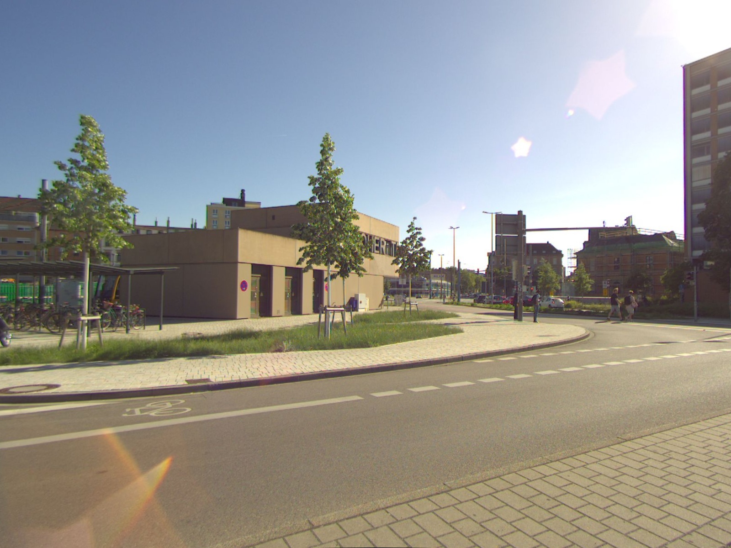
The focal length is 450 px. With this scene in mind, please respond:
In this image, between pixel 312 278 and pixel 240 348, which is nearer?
pixel 240 348

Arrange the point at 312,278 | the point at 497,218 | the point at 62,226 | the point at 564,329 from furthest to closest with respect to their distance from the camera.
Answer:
the point at 312,278 > the point at 497,218 > the point at 564,329 > the point at 62,226

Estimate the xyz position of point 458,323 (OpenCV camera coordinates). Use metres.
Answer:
(4.24, 2.16, 20.22)

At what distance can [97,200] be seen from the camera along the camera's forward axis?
1159 cm

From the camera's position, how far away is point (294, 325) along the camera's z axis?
1938 centimetres

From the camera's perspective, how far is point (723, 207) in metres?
43.3

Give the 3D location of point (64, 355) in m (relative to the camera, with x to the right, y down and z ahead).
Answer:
(-6.92, 1.81, 10.56)

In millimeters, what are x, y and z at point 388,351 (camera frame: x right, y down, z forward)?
(525, 1735, 10420)

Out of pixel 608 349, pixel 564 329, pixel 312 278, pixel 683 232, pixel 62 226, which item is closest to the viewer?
pixel 608 349

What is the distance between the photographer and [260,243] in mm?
25065

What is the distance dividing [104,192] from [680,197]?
84.8m

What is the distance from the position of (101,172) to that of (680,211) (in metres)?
84.6

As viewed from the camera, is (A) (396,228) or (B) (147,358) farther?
(A) (396,228)

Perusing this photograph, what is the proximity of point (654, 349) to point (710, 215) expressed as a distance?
150 feet

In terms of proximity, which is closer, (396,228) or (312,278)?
(312,278)

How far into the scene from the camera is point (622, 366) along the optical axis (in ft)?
27.7

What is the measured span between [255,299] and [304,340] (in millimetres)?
13300

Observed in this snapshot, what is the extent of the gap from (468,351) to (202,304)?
58.6 feet

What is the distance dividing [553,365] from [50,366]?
9.90 m

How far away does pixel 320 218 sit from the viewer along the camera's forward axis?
47.8ft

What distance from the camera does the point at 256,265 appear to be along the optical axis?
24988 mm

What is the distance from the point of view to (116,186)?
11447 millimetres

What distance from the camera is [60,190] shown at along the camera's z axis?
11.3 m
